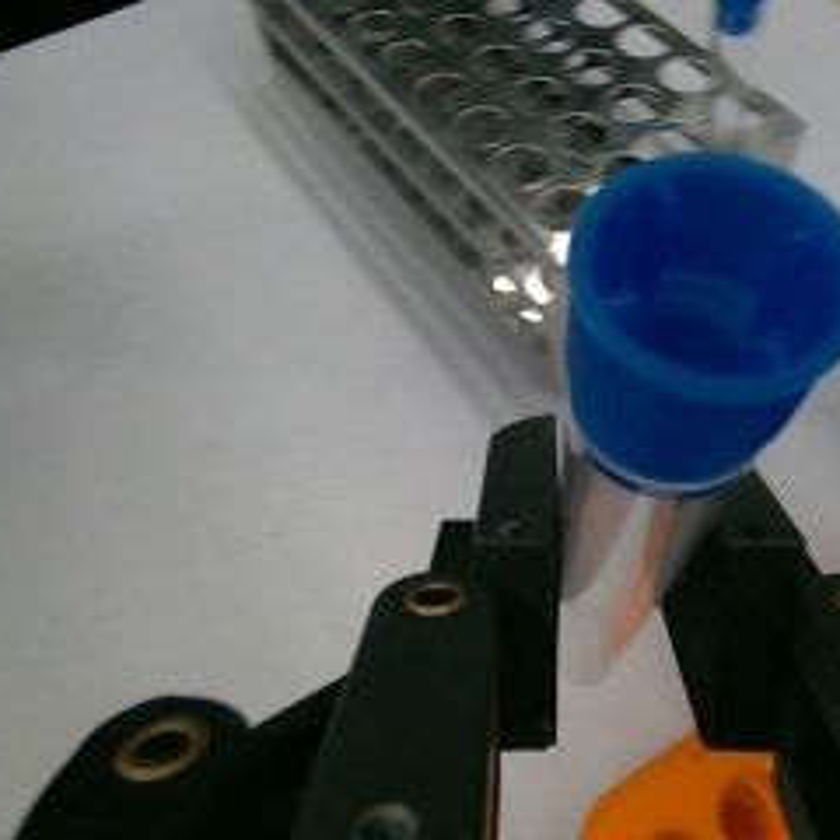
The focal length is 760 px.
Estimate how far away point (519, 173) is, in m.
0.242
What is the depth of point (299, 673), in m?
0.240
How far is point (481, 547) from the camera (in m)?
0.072
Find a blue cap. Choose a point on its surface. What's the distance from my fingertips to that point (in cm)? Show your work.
Where the fingertips would meet: at (588, 464), depth ~ 11.2 cm
Blue cap: at (715, 253), depth ~ 5.6 cm
Forward = object depth - fingertip depth = 5.6 - 11.2 = -5.6 cm
Right of the fingertips ~ 0.5 cm
Down from the fingertips ~ -1.9 cm
Total distance = sqrt(forward**2 + right**2 + down**2) = sqrt((-5.6)**2 + 0.5**2 + (-1.9)**2) = 5.9 cm
